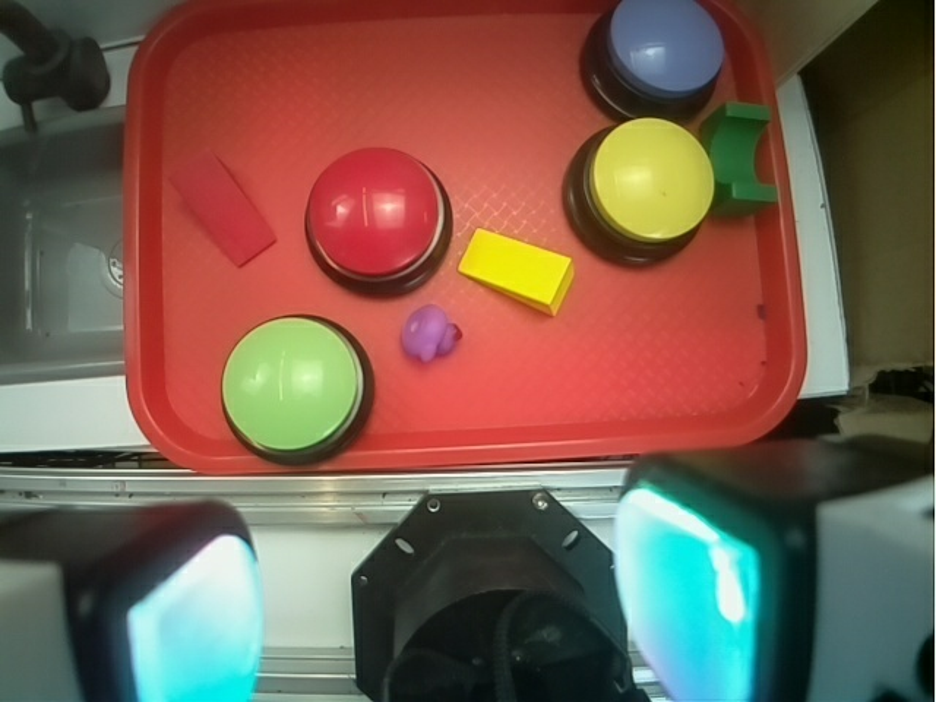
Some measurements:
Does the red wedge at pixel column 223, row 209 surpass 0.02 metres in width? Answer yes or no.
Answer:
Yes.
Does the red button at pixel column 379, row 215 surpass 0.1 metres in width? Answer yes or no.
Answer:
No.
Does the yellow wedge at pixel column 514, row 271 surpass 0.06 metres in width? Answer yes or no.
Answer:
No.
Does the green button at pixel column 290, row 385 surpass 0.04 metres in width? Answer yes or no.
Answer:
Yes.
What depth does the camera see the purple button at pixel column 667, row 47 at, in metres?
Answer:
Estimated at 0.275 metres.
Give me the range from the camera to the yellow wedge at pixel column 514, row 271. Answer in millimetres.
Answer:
281 millimetres from the camera.
